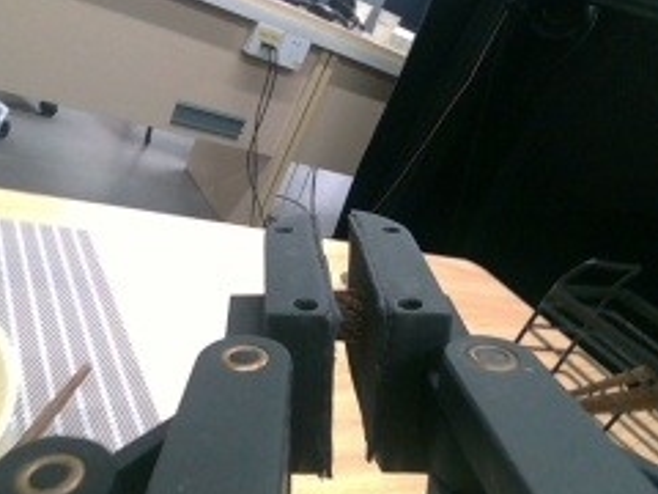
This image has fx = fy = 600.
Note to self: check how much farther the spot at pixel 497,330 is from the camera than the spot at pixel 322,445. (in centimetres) by 51.4 cm
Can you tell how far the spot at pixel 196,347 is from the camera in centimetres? That's 35.8 cm.
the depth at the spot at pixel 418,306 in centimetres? I'd estimate 8.1 cm.
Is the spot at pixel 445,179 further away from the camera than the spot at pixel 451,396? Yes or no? Yes.
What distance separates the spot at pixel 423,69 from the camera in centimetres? Depth: 153.4 cm.
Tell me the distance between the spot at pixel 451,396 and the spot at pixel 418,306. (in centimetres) Just about 1.4 cm.
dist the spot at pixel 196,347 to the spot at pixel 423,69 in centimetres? About 132.2 cm, straight-line.
